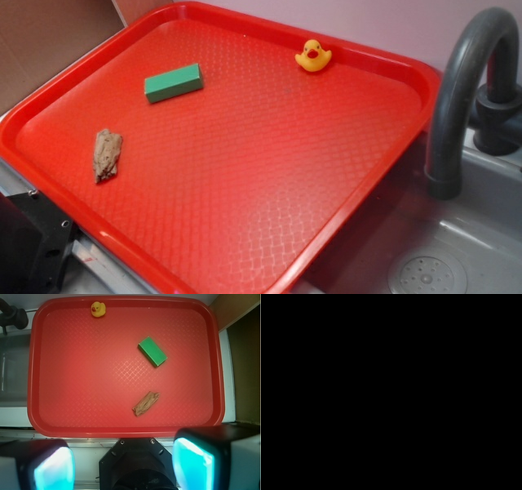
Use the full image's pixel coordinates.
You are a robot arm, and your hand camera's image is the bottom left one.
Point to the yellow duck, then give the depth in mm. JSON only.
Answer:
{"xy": [98, 309], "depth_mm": 301}

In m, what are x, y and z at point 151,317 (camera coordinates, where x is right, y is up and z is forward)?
(0.067, 0.183, 0.315)

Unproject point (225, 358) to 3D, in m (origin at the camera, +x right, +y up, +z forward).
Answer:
(0.257, 0.089, 0.322)

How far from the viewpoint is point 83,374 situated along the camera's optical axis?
11.97 inches

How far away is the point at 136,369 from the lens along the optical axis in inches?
12.06

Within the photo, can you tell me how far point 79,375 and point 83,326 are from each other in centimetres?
11.7

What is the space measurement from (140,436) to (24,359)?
0.332 metres

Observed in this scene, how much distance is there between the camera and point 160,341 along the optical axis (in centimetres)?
31.2

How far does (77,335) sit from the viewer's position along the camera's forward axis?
0.310m

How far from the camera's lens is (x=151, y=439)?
0.927ft

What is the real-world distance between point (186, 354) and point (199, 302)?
0.132 m

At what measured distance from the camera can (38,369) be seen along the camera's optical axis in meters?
0.301

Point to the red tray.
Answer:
(36, 375)

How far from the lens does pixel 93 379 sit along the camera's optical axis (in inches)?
11.95

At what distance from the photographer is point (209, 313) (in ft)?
0.989

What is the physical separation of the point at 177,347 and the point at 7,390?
0.429 meters

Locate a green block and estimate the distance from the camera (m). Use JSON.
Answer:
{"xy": [153, 352], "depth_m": 0.298}
